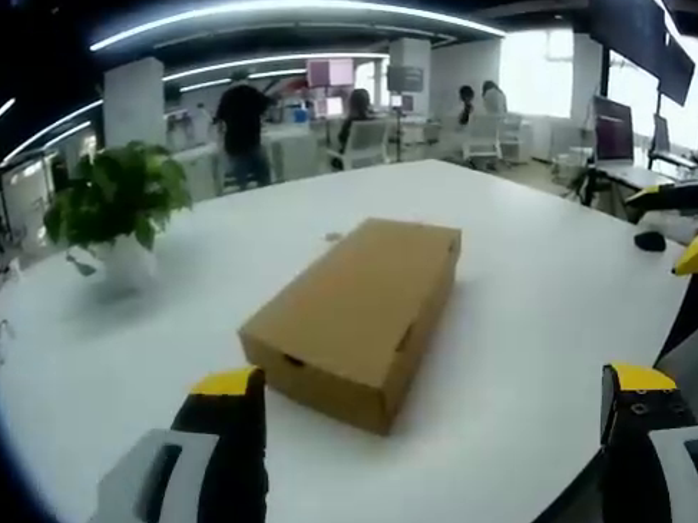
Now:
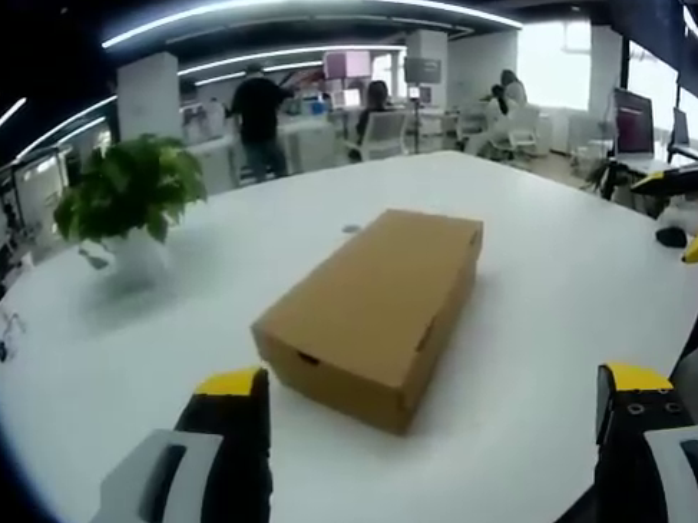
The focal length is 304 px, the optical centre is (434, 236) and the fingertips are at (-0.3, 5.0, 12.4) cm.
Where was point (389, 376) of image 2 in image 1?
[370, 377]
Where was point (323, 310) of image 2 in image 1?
[307, 314]
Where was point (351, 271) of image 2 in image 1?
[334, 277]
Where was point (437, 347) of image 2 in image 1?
[418, 349]
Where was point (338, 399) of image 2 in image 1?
[321, 400]
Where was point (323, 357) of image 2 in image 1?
[308, 359]
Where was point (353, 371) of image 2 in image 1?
[336, 373]
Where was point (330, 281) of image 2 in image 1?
[313, 287]
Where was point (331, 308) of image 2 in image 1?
[315, 313]
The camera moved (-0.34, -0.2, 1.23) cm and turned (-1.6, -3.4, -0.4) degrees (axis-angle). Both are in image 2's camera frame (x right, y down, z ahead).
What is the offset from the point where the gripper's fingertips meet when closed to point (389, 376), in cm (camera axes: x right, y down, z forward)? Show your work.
Same point in image 1: (370, 377)
Lens distortion: too large to triangulate
Depth by eye ≈ 20.1 cm
Right of the camera ≈ -3.2 cm
Down from the camera ≈ 10.1 cm
Offset = (right, down, depth) - fingertips = (-3.2, 10.1, 20.1) - (-0.3, 5.0, 12.4) = (-2.9, 5.1, 7.7) cm
Between the fingers? no
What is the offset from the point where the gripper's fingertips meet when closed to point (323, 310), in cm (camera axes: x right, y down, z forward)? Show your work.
Same point in image 1: (307, 314)
Lens distortion: small
Corrected for the turn = (307, 314) rotated by (1.6, 3.4, 0.4) degrees = (328, 303)
Parallax in y = 303 - 310 = -7 px, too small to triangulate
Depth by eye ≈ 26.2 cm
Right of the camera ≈ -10.3 cm
Down from the camera ≈ 6.8 cm
Offset = (right, down, depth) - fingertips = (-10.3, 6.8, 26.2) - (-0.3, 5.0, 12.4) = (-10.0, 1.8, 13.8) cm
Between the fingers? no
